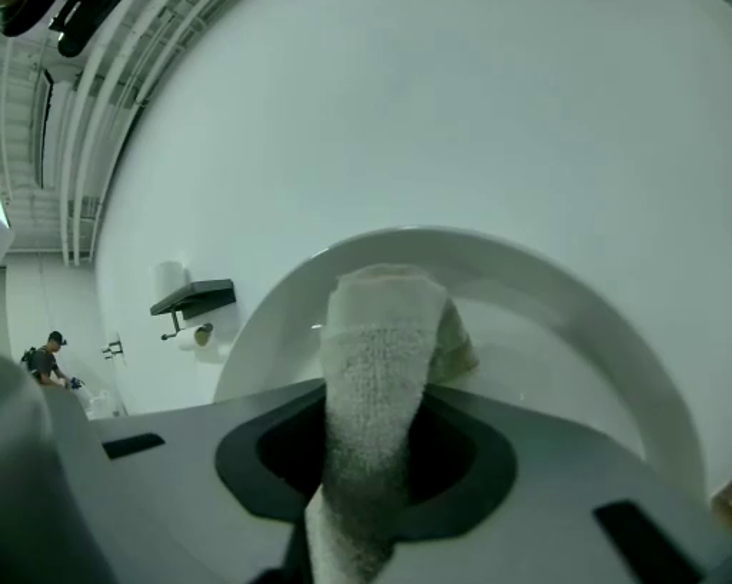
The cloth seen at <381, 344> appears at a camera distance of 7.6 centimetres.
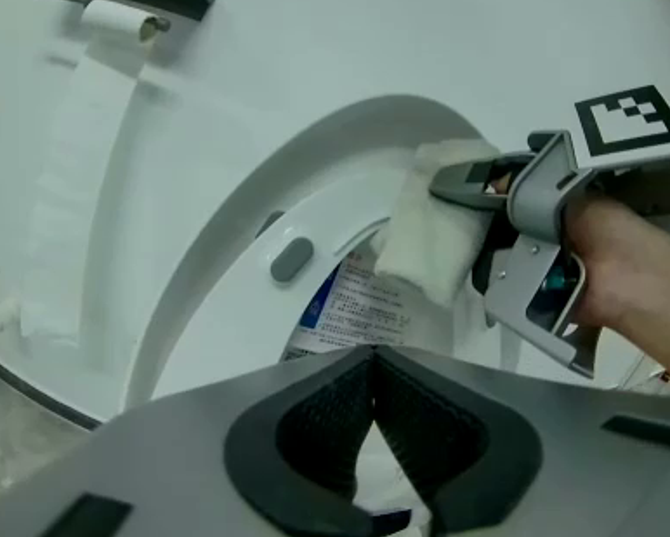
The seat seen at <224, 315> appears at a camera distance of 18.5 centimetres.
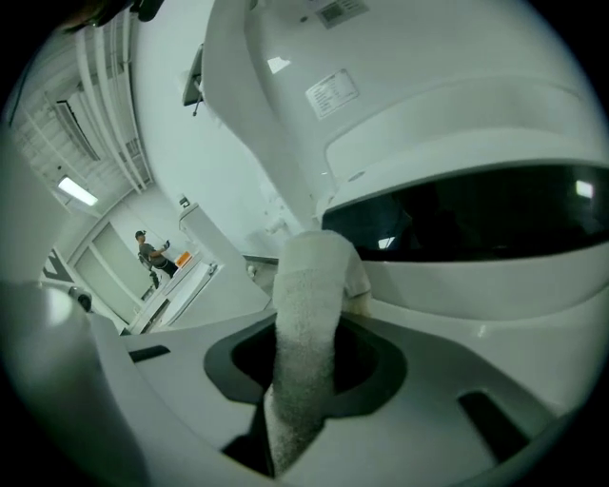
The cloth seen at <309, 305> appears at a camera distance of 7.0 centimetres.
